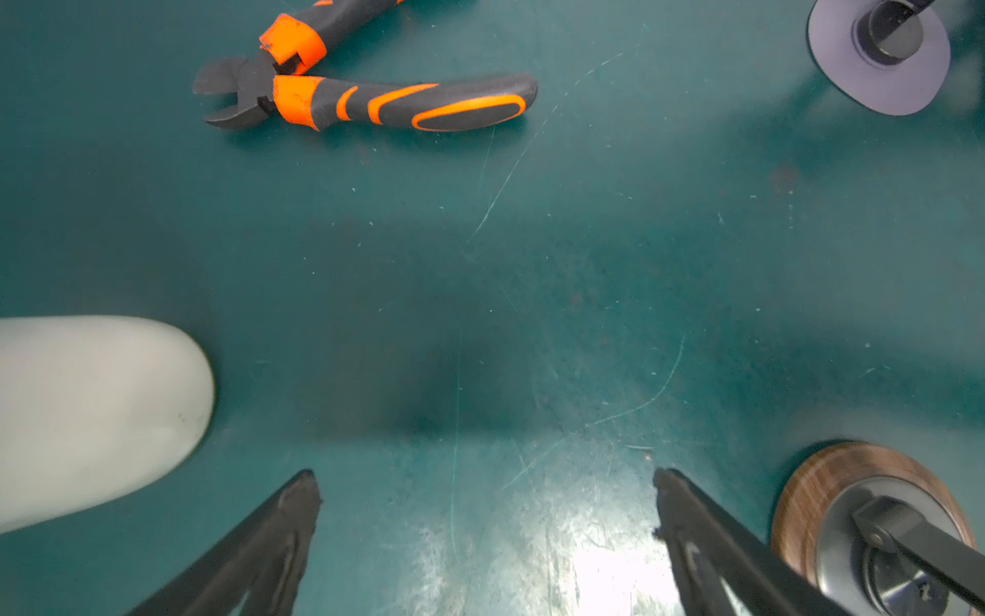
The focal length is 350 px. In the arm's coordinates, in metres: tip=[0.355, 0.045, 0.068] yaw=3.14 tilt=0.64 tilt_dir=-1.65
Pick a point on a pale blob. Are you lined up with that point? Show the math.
Pale blob: at (91, 417)
Spot straight below the gripper: (477, 448)
Error right in the image ≈ -0.117 m
Error up in the image ≈ 0.021 m
Image right, in the arm's axes = (cos(yaw), sin(yaw)) = (cos(3.14), sin(3.14)) = (-1.000, 0.002)
Image up, in the arm's axes = (-sin(yaw), cos(yaw)) = (-0.002, -1.000)
Move = error right * image right + error up * image up = -0.117 * (-1.000, 0.002) + 0.021 * (-0.002, -1.000) = (0.117, -0.021) m
New position = tip + move = (0.355, 0.045) + (0.117, -0.021) = (0.472, 0.024) m
Length of the move = sqrt(0.117^2 + (-0.021)^2) = 0.119 m
Lined up (within 0.02 m)? 0.119 >= 0.02, so no
